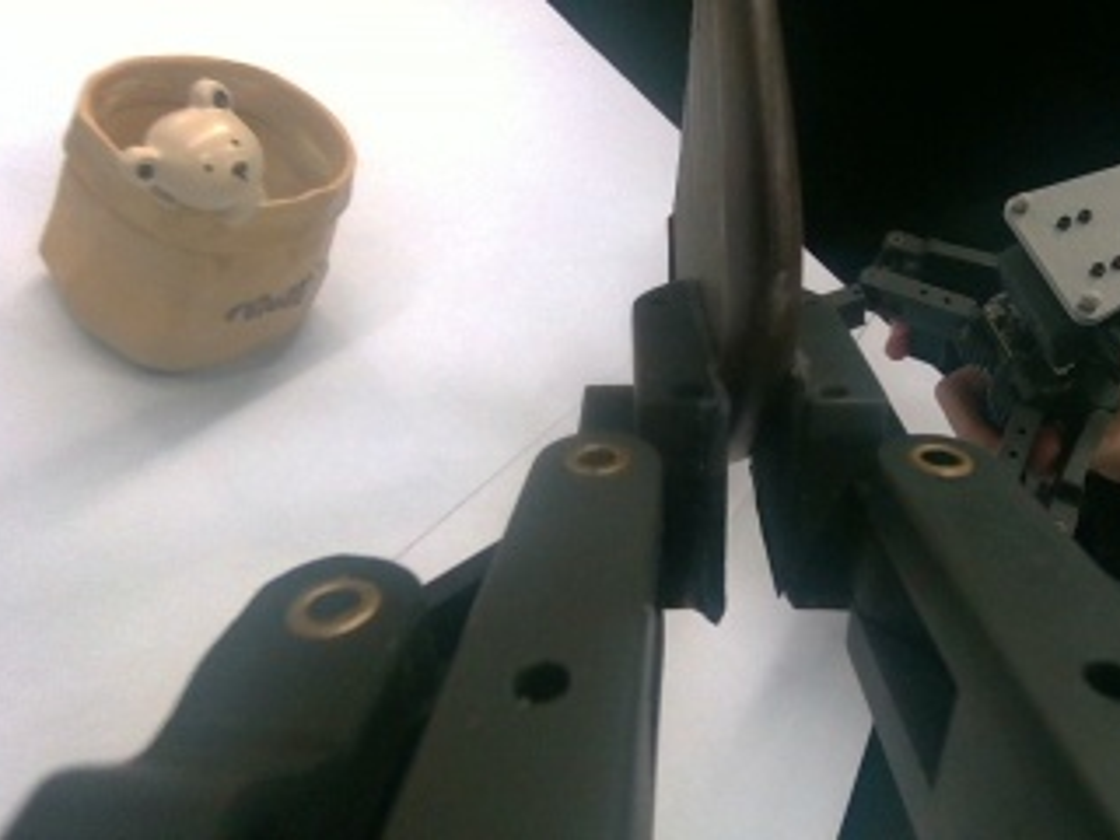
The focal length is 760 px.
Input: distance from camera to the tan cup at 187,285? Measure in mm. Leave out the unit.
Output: 234
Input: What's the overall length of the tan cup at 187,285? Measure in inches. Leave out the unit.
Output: 4.2
